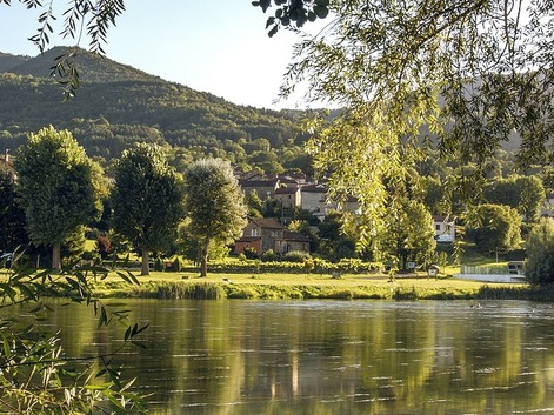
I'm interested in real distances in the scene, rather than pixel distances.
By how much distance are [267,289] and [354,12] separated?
37.6 meters

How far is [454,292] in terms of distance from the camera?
45.7 meters

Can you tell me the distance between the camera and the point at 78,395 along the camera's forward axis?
3.19 meters

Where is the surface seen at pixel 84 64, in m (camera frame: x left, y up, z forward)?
(0.91, 0.68, 4.63)

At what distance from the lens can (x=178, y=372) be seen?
17.7m

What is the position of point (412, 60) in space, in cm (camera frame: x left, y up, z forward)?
(-94, 102, 677)

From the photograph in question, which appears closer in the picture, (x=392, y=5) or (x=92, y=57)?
(x=92, y=57)

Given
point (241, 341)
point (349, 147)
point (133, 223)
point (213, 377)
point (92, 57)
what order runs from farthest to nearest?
point (133, 223), point (241, 341), point (213, 377), point (349, 147), point (92, 57)

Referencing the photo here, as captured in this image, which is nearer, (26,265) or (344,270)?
(26,265)

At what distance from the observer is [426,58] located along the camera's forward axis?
6847 millimetres

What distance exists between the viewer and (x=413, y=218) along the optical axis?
701 centimetres

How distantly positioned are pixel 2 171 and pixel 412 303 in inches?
1016

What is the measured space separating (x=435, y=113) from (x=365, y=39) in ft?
2.48

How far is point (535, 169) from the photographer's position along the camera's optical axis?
7847 mm

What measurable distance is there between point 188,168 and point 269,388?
4183cm

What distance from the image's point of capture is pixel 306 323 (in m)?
30.0

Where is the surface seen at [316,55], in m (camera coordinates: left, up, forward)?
(-0.28, 1.08, 6.96)

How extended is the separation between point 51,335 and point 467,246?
207ft

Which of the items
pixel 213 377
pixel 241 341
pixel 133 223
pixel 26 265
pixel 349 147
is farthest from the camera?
pixel 133 223

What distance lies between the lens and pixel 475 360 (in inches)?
813

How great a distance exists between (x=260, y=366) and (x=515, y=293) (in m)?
29.8

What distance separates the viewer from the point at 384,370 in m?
18.7
